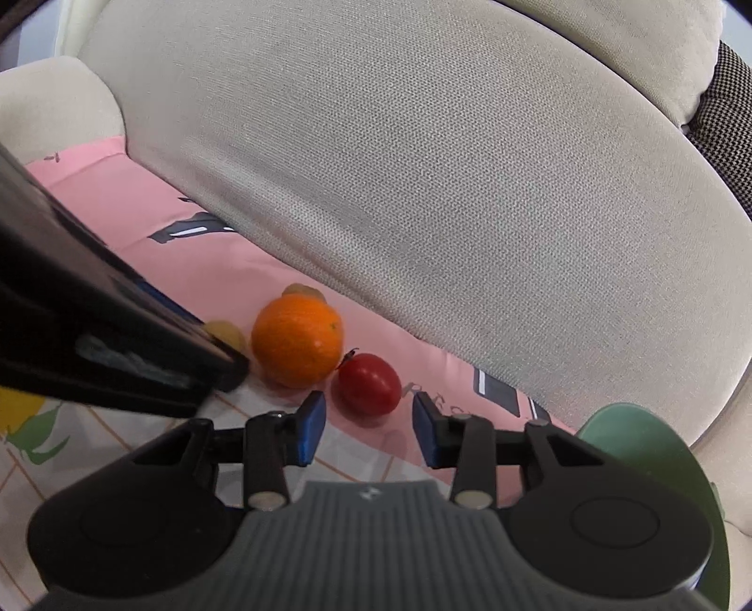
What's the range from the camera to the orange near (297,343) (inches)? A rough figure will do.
6
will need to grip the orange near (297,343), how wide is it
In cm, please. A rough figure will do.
5
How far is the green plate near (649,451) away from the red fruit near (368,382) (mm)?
177
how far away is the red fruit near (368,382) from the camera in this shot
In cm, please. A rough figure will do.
17
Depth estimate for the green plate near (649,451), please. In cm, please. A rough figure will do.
15
